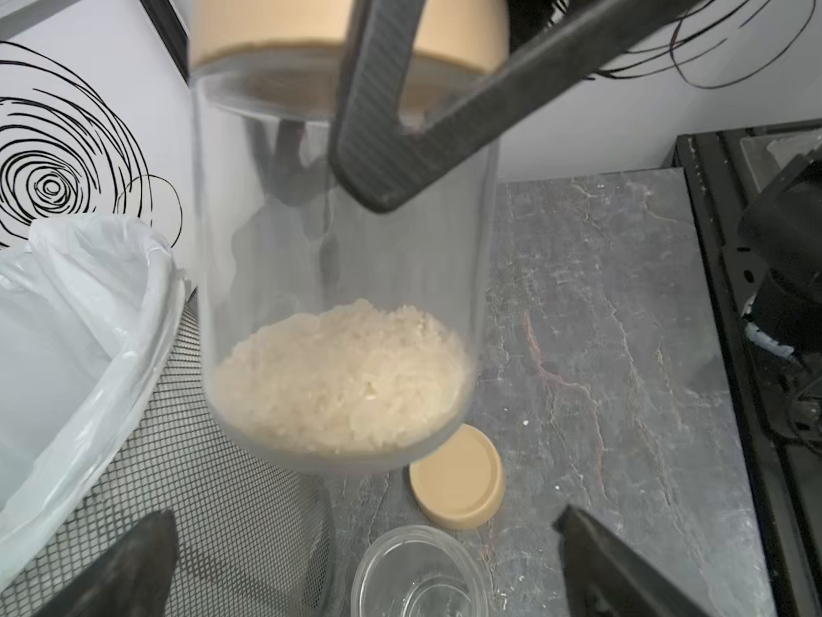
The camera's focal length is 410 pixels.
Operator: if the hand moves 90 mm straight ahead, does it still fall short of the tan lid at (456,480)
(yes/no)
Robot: Yes
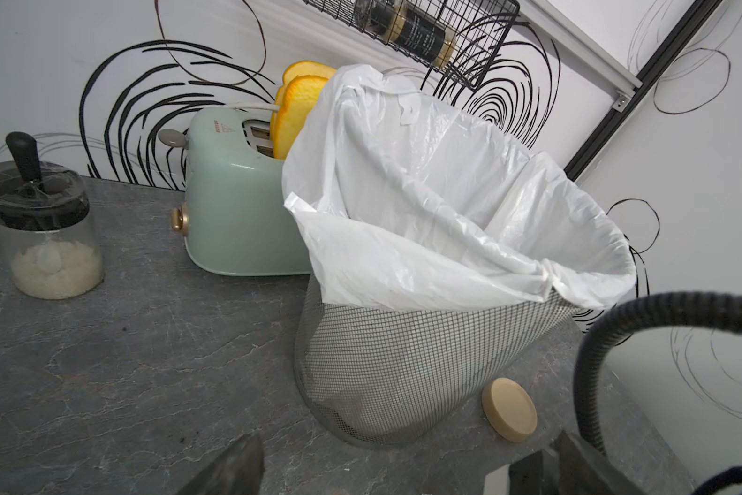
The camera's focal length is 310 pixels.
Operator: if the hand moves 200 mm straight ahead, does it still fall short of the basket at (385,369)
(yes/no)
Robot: No
